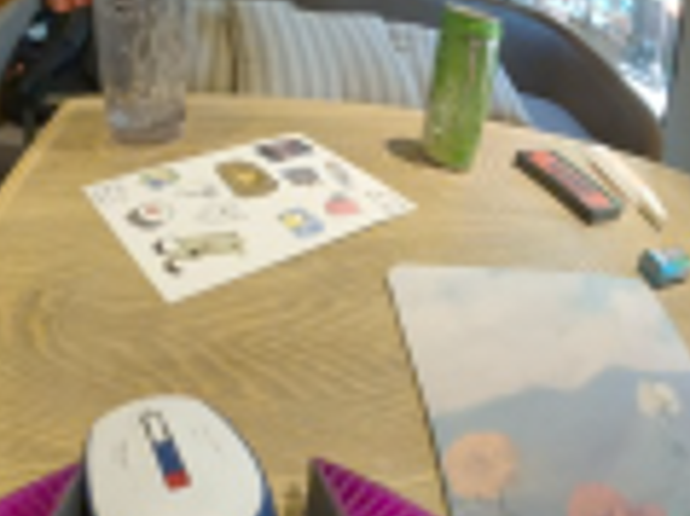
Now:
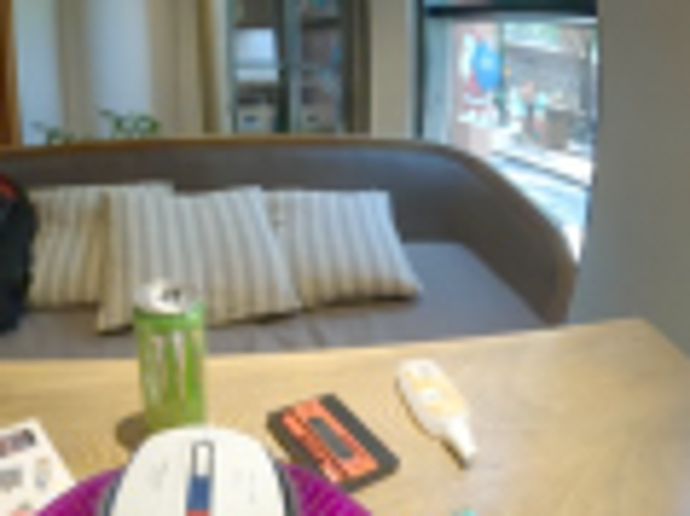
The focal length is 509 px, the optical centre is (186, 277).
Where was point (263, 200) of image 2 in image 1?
[385, 27]
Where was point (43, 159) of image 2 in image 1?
out of view
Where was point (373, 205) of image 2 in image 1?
hidden
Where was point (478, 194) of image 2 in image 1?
[575, 64]
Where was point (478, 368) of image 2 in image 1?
[636, 170]
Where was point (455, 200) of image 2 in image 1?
[553, 65]
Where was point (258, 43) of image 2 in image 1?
out of view
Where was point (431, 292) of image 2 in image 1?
hidden
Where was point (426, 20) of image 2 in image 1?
out of view
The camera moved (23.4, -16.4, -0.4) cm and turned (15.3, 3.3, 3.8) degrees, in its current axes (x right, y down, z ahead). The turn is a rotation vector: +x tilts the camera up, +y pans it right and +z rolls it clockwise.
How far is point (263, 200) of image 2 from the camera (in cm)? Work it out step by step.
In image 1: (385, 27)
Lens distortion: too large to triangulate
Depth ≈ 140.9 cm
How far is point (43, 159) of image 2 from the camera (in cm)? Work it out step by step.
In image 1: out of view, so can't triangulate
Depth ≈ 150.0 cm
